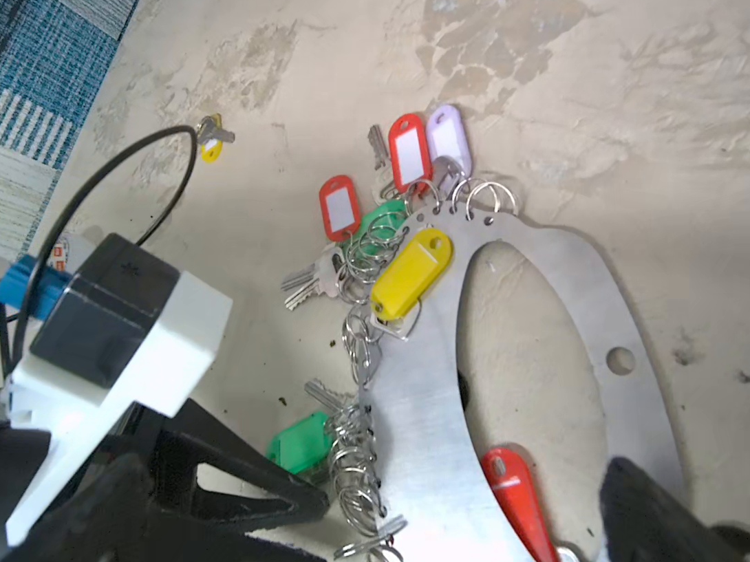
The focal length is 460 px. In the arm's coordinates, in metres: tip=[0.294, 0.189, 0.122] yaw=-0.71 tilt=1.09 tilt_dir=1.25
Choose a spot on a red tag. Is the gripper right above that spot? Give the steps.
Red tag: pixel (517, 501)
Going straight down, the gripper lands at: (537, 487)
Offset right in the image ~ -0.007 m
Offset up in the image ~ -0.004 m
Image right, in the arm's axes = (cos(yaw), sin(yaw)) = (cos(-0.71), sin(-0.71)) = (0.758, -0.652)
Image up, in the arm's axes = (-sin(yaw), cos(yaw)) = (0.652, 0.758)
Move = offset right * image right + offset up * image up = -0.007 * (0.758, -0.652) + (-0.004) * (0.652, 0.758) = (-0.008, 0.002) m
Target = tip + move = (0.294, 0.189) + (-0.008, 0.002) = (0.286, 0.191) m
Distance to move = sqrt((-0.008)**2 + 0.002**2) = 0.008 m
Lined up (within 0.02 m)? 0.008 < 0.02, so yes
